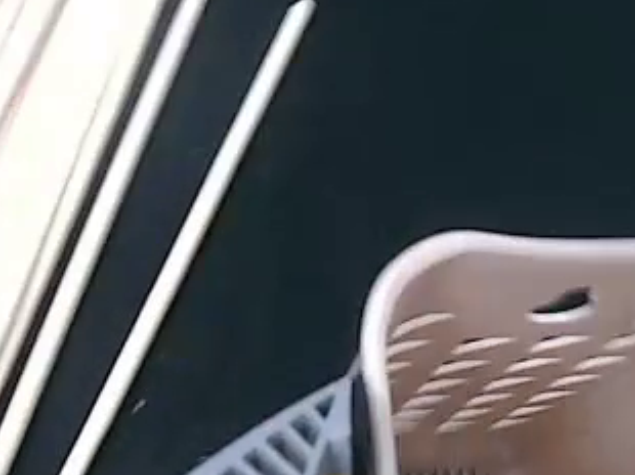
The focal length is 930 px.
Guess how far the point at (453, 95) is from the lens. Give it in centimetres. 32.2 centimetres
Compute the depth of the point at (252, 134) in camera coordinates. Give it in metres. 0.309 metres
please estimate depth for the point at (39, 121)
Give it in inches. 11.8 inches
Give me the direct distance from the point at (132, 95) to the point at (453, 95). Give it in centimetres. 10.8 centimetres
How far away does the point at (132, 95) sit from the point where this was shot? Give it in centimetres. 30.7 centimetres
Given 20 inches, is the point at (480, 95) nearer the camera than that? yes
